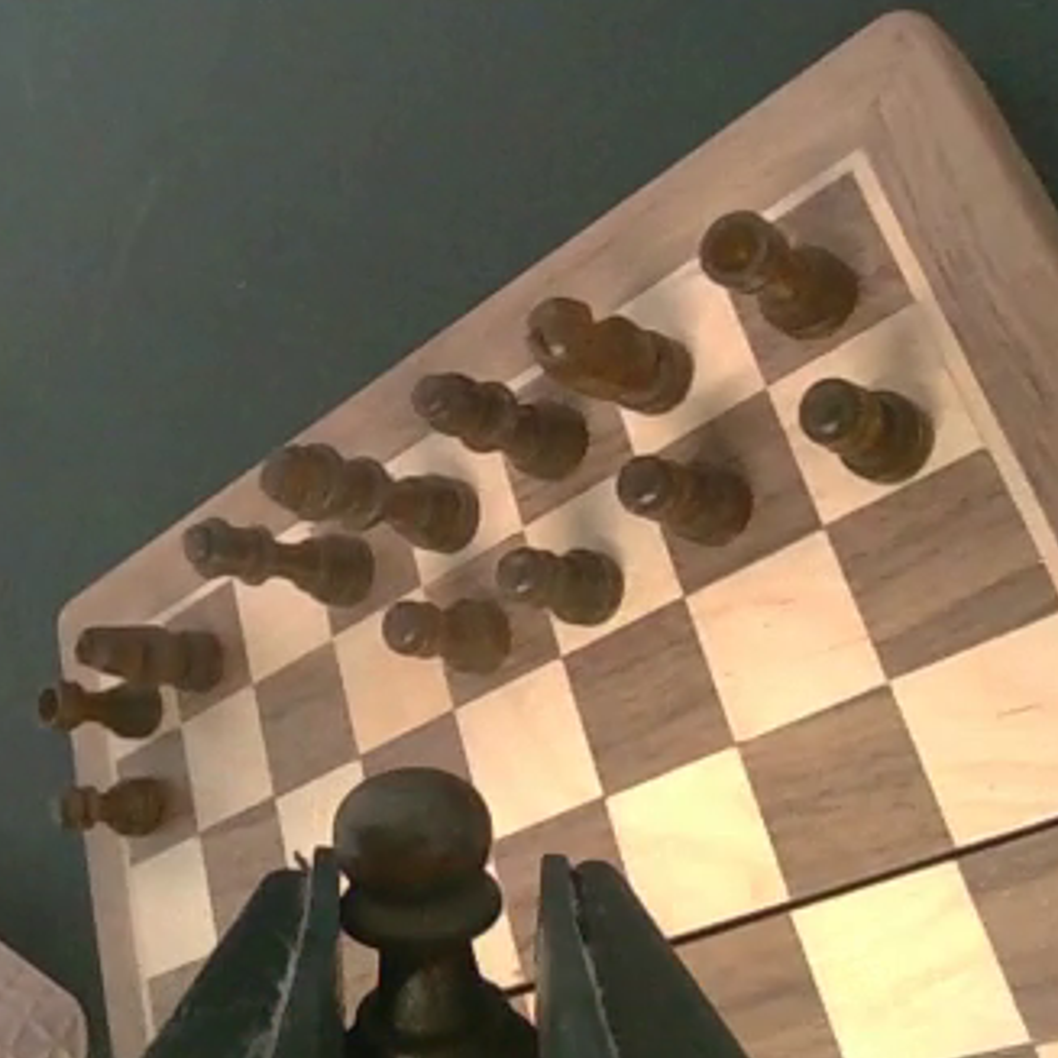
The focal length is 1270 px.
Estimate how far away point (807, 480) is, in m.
0.229
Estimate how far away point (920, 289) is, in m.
0.221
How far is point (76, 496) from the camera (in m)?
0.440
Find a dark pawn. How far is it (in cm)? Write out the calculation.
Location: (878, 431)
Edge pixels: (843, 460), (888, 393)
Span in pixels = √((888 - 843)² + (460 - 393)²) = 81 px
Real span ≈ 1.3 cm
Depth = focal length · real span / span in pixels = 1270 · 1.3 / 81 = 20.4 cm
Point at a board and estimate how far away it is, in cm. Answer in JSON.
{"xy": [956, 664], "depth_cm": 20.6}
